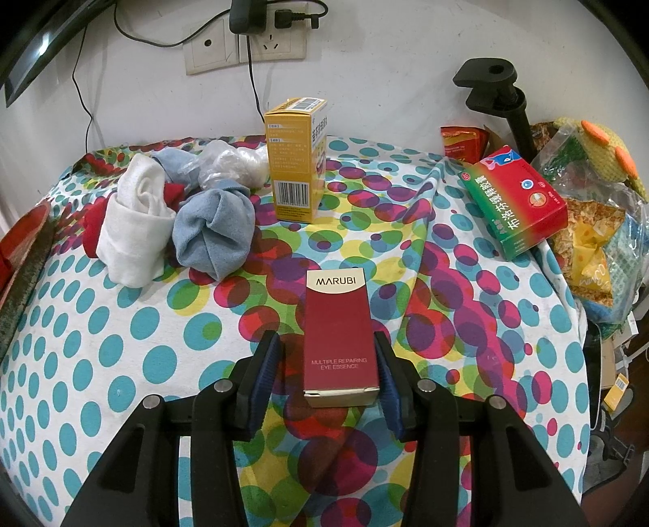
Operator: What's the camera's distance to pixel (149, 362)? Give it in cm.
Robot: 11.5 centimetres
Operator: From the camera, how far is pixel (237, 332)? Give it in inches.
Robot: 5.2 inches
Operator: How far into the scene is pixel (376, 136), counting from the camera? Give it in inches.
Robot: 11.8 inches
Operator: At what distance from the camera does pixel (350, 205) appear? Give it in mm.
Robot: 206 millimetres
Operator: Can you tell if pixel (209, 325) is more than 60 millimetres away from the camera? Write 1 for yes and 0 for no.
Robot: 1
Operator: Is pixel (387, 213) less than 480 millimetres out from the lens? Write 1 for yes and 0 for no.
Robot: 1
